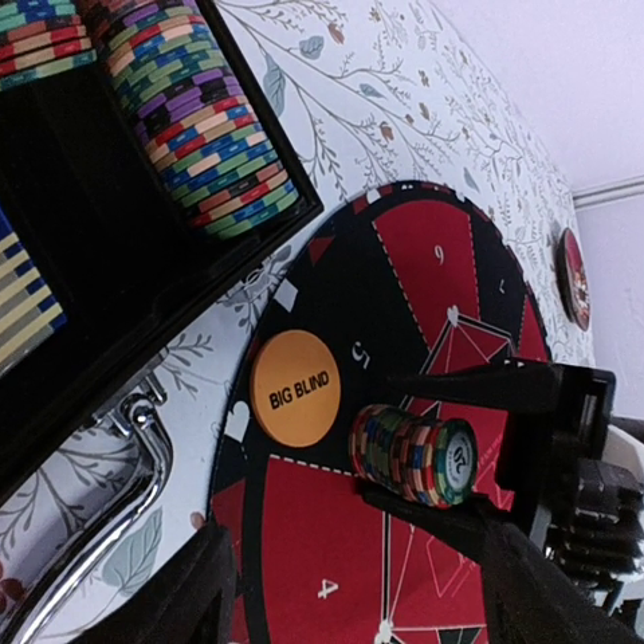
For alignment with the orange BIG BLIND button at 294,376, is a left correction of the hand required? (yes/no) yes
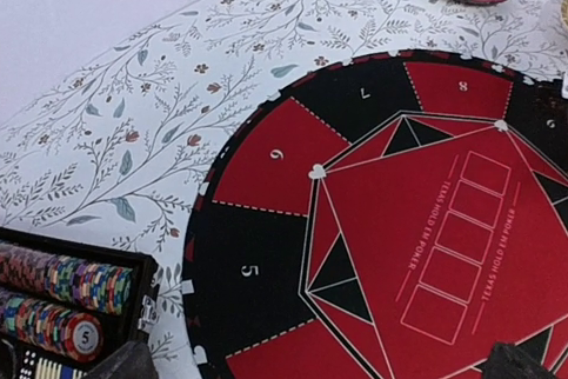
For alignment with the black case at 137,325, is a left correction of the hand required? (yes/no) yes
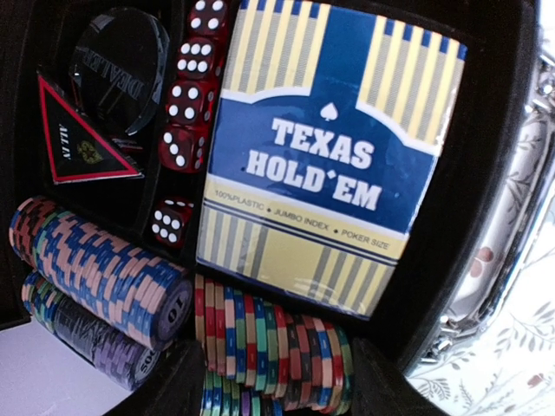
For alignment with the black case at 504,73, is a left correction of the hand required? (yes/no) no
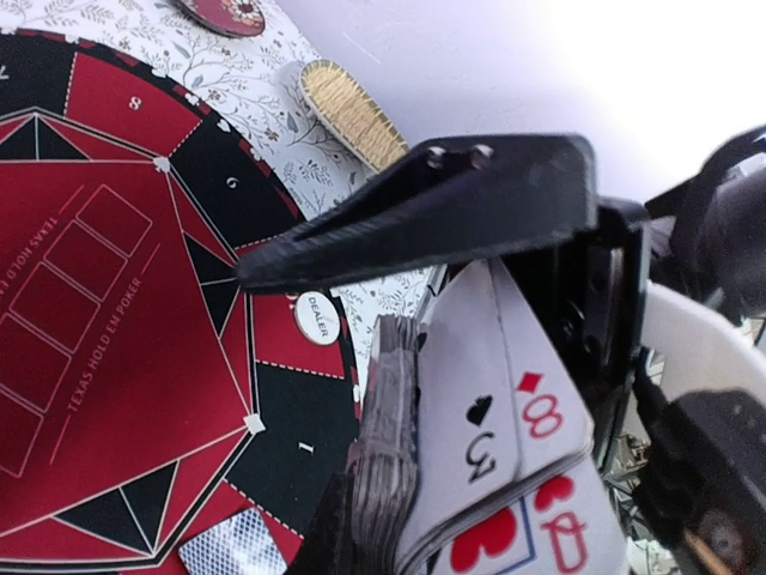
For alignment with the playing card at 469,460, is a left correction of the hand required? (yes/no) no
